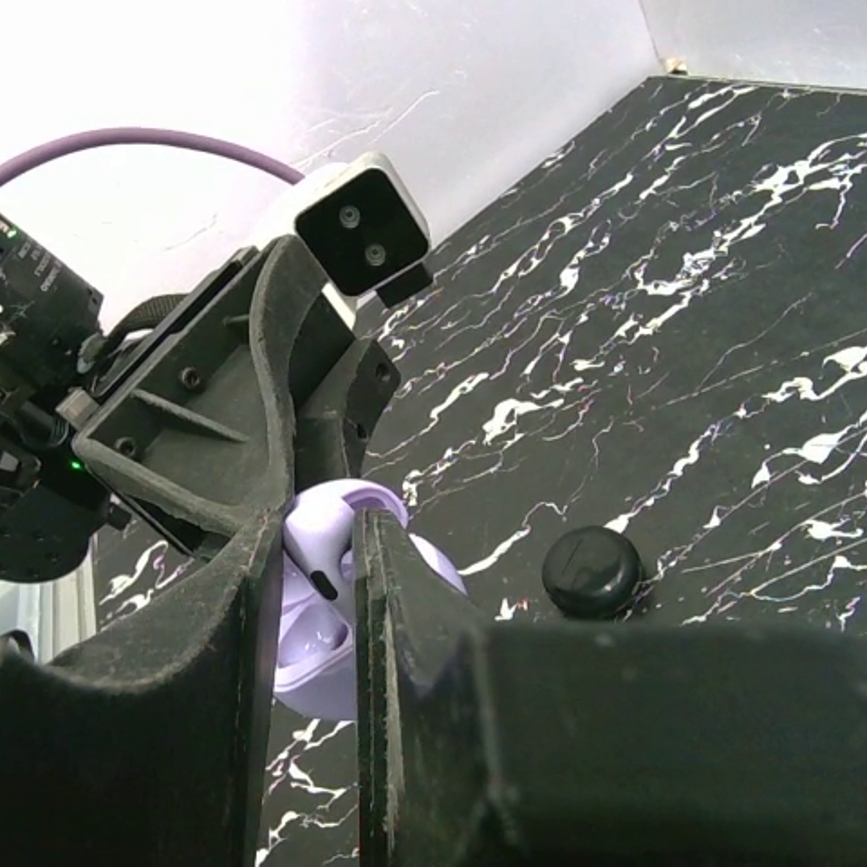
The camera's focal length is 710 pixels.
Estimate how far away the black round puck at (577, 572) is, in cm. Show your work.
Actual size ≈ 4.9 cm
Edge pixels: (542, 572), (642, 572)
Apparent size = 642 - 542 = 100 px
Depth = focal length × actual size / apparent size = 710 × 4.9 / 100 = 34.8 cm
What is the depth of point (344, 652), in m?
0.155
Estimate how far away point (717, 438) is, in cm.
38.7
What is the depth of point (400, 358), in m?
0.604
